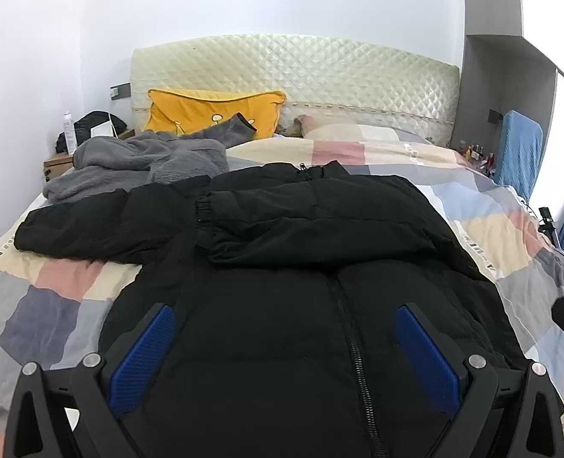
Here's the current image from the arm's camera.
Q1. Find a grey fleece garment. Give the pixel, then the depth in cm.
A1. 138,162, 62.0 centimeters

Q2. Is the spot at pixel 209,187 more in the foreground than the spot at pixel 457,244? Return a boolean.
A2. False

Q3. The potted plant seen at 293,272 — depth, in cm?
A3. I can't see the potted plant here.

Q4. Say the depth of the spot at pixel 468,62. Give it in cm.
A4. About 94.7 centimeters.

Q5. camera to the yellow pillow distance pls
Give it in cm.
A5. About 102.3 centimeters.

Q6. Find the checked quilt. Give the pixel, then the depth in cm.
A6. 500,238, 50.0 centimeters

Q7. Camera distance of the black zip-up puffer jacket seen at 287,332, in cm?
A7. About 24.2 centimeters.

